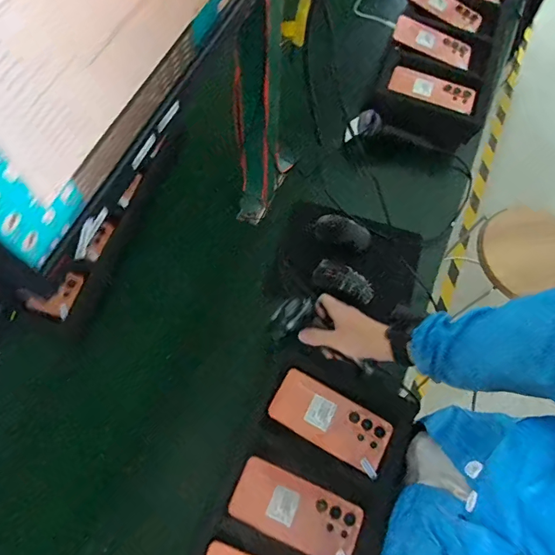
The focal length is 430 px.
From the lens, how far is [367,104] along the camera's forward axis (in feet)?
2.88

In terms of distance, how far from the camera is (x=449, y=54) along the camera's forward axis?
3.060ft

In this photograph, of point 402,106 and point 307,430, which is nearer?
point 307,430

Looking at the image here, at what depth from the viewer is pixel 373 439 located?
0.62 metres

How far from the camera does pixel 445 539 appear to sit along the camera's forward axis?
18.05 inches

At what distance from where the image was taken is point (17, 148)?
22.5 centimetres

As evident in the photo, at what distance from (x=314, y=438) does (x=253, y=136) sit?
1.695ft

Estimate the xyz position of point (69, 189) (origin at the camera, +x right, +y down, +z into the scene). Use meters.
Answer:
(-0.141, -0.060, 0.289)

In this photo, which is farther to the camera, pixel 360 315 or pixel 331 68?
pixel 331 68

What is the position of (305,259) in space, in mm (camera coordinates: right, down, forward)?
(53, -35, 805)

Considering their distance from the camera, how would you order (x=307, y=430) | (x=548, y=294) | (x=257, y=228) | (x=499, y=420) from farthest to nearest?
1. (x=257, y=228)
2. (x=307, y=430)
3. (x=499, y=420)
4. (x=548, y=294)

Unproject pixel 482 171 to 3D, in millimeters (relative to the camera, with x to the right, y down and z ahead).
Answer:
(923, -480, 1911)

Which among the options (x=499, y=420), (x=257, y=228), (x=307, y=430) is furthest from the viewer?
(x=257, y=228)

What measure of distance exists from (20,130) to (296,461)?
542 millimetres

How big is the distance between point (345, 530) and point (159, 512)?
0.822 ft

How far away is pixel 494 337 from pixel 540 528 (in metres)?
0.20

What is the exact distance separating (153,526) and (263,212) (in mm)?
543

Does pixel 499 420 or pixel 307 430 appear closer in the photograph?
pixel 499 420

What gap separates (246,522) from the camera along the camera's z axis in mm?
582

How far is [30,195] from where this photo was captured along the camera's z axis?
0.25 metres

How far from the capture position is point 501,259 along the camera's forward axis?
120.9 cm

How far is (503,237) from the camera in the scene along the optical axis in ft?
3.94

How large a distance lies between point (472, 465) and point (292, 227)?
487 mm
